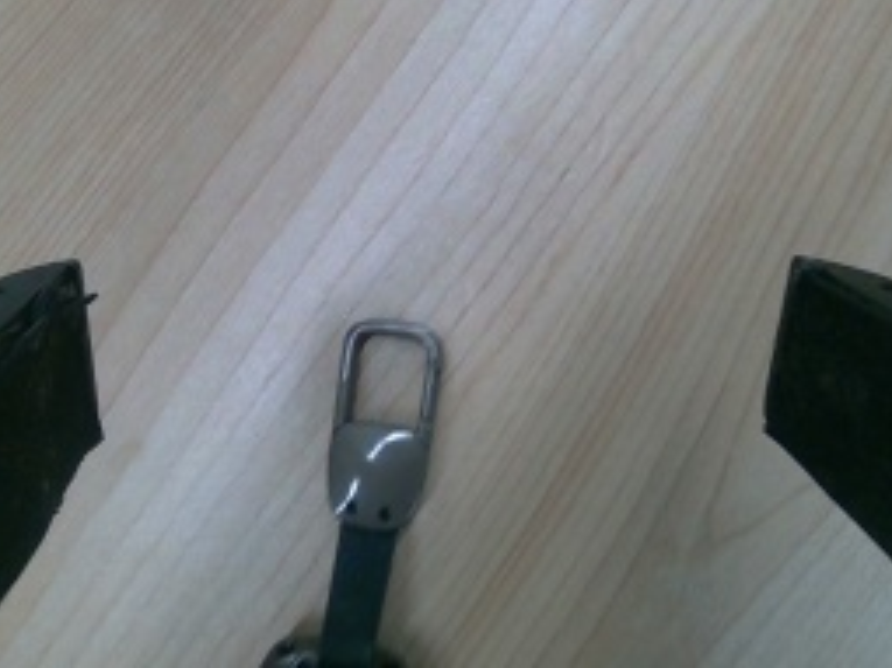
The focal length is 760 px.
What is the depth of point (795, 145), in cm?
15.4
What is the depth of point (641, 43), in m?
0.161
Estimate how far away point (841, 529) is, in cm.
14.7
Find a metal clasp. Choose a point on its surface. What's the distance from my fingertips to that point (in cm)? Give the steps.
Where the fingertips would meet: pixel (415, 292), depth ~ 11.2 cm
Metal clasp: pixel (379, 449), depth ~ 15.4 cm
Ahead = object depth - fingertip depth = 15.4 - 11.2 = 4.2 cm
Right of the fingertips ~ -0.3 cm
Down from the fingertips ~ 3.4 cm
Distance = sqrt(ahead**2 + right**2 + down**2) = sqrt(4.2**2 + (-0.3)**2 + 3.4**2) = 5.4 cm
